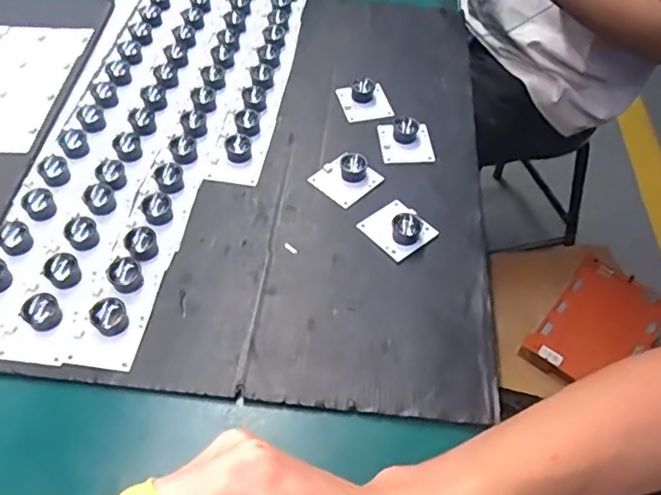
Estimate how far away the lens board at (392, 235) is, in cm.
43.8
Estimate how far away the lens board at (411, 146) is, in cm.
50.1
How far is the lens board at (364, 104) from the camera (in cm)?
53.2
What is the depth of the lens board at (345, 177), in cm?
47.1
